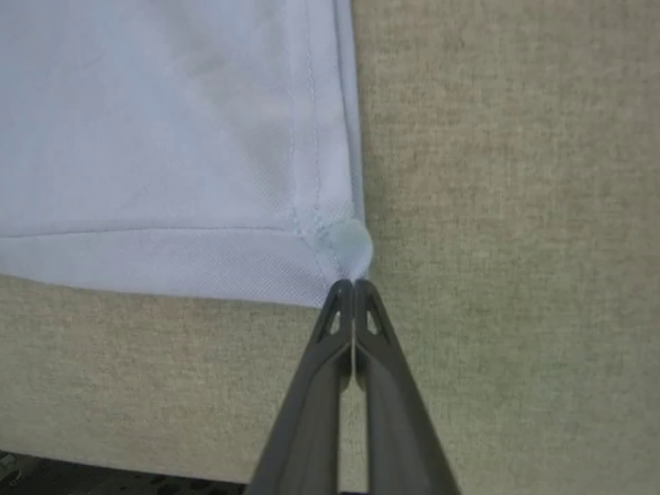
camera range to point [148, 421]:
152 mm.
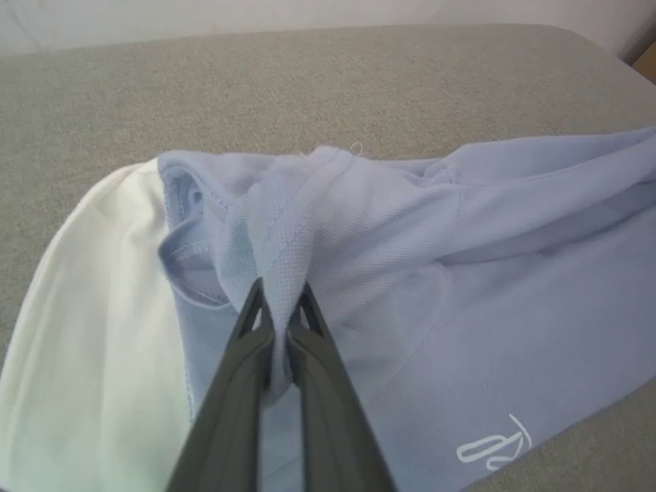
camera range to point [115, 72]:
253 mm.
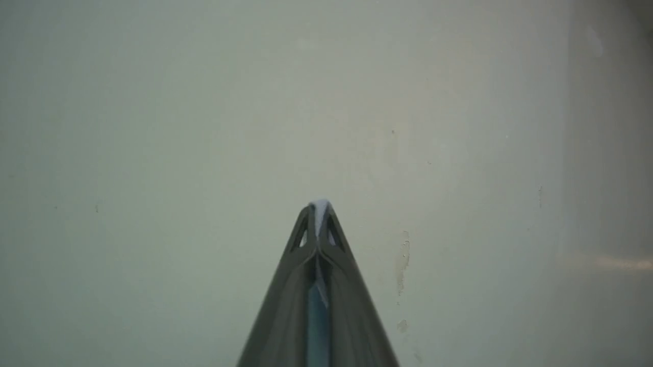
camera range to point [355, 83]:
245 mm.
